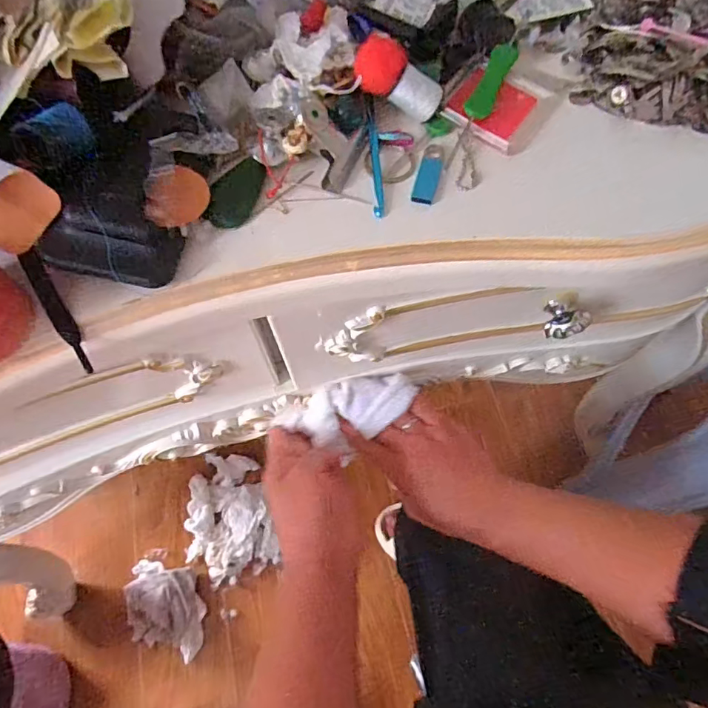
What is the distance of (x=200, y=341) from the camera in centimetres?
31.6

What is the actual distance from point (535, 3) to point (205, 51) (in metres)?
0.22

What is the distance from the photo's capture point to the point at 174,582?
2.834 ft

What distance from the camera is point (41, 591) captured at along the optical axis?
810mm

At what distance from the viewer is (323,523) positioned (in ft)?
1.04

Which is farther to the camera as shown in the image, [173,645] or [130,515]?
[130,515]

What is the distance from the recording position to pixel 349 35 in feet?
0.95

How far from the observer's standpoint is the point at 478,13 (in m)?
0.32

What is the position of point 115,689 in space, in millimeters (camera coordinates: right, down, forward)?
(-395, 556, 819)

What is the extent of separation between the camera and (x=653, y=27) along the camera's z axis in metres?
0.31

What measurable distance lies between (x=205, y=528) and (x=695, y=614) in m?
0.81

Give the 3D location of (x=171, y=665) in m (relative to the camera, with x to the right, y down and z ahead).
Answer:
(-0.306, 0.522, 0.827)

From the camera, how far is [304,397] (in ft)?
1.38

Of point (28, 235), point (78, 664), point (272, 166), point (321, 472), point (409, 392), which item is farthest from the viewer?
point (78, 664)

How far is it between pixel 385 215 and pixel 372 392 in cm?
16.8

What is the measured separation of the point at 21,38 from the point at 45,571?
82.1cm

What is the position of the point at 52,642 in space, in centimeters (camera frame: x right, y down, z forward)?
(-50.5, 48.4, 82.8)

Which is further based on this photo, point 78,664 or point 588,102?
point 78,664

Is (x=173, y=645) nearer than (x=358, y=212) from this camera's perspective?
No

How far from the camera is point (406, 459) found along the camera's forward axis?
0.40 m

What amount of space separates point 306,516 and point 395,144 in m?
0.24

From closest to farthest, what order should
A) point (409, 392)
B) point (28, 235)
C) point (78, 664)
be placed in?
1. point (28, 235)
2. point (409, 392)
3. point (78, 664)

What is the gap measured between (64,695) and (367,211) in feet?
3.15
